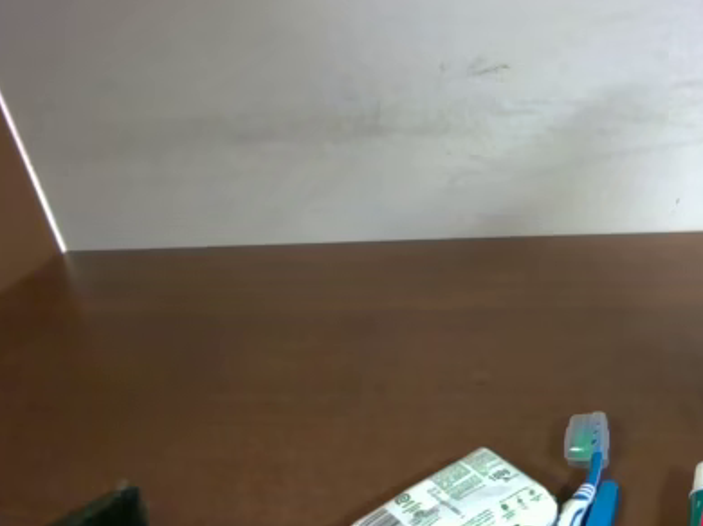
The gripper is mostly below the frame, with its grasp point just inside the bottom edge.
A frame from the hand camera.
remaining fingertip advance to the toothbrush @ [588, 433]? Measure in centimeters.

19.5 centimeters

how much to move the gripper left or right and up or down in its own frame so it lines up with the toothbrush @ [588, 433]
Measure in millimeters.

right 84 millimeters, down 137 millimeters

